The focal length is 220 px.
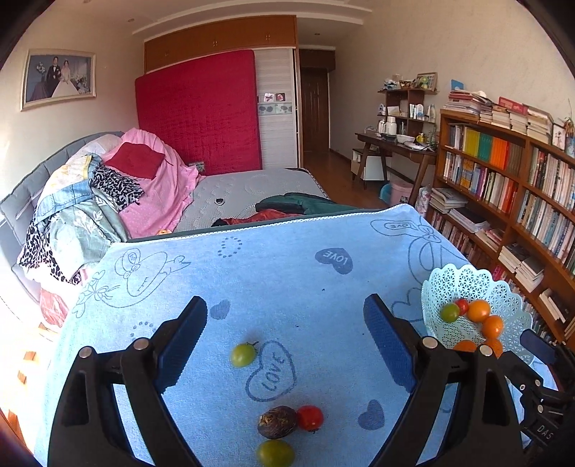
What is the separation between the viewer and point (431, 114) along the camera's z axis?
1495 millimetres

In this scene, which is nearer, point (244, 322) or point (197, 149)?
point (244, 322)

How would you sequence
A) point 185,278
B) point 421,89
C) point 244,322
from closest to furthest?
point 244,322 → point 185,278 → point 421,89

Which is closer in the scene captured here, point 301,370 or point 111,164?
point 301,370

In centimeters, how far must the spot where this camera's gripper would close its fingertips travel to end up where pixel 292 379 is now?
15.3

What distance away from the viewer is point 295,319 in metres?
0.288

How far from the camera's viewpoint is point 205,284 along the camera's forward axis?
34.5 cm

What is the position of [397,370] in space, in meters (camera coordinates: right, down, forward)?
(0.045, 0.053, 0.069)

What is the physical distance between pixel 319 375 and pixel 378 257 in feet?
0.797

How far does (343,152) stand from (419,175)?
306.4cm

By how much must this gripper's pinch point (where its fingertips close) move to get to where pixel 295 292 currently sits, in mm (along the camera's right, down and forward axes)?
(17, 50, 199)

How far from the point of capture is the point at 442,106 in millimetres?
1360

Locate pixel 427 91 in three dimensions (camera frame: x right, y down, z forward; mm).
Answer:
(1360, -1395, 1439)

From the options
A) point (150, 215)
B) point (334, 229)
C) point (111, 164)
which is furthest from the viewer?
point (111, 164)

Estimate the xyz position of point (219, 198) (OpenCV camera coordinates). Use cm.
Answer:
(-46.4, -27.2, 148.8)

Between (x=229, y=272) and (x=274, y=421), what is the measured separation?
0.261 m

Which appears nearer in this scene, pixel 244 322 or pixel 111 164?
pixel 244 322

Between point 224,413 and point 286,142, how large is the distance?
10.951 ft

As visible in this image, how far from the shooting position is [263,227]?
504 mm

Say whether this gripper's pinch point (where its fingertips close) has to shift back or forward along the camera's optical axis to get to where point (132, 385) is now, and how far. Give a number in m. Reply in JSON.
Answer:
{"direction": "back", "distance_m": 0.085}

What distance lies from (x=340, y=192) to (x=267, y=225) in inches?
91.64

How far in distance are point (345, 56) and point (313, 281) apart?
4.596m

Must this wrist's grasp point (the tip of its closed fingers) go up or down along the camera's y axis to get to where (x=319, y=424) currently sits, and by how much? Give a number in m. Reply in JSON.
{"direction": "down", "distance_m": 0.147}

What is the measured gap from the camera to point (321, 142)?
5.074 metres

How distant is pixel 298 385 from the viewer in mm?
207

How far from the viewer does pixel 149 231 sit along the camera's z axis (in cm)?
104.0

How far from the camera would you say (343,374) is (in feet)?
0.705
